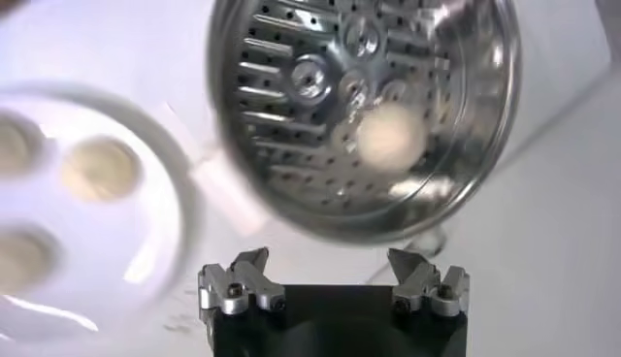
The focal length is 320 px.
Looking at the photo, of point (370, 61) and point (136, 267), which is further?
point (136, 267)

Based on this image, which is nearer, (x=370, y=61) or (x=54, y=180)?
(x=370, y=61)

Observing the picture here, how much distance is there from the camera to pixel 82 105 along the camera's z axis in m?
0.410

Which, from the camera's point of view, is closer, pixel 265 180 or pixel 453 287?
pixel 453 287

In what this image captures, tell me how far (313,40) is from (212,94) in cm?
12.4

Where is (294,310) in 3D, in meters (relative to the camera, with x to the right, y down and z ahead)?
(-0.009, 0.060, 0.146)

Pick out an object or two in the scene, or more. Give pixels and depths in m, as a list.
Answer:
- steamer (364,116): 0.356 m

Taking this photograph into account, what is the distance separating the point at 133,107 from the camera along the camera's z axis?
42.6 cm

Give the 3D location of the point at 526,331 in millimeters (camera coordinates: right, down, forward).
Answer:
(458, 327, 679)

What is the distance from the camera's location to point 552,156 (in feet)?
2.062

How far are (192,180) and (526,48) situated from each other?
2.074ft

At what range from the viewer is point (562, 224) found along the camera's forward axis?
66.0 cm

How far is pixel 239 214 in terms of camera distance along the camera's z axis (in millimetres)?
480

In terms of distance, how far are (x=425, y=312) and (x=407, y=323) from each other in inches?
0.54

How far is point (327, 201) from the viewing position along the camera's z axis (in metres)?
0.356

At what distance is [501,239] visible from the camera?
2.048 feet

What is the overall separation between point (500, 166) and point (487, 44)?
0.323m

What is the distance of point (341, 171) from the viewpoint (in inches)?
14.15
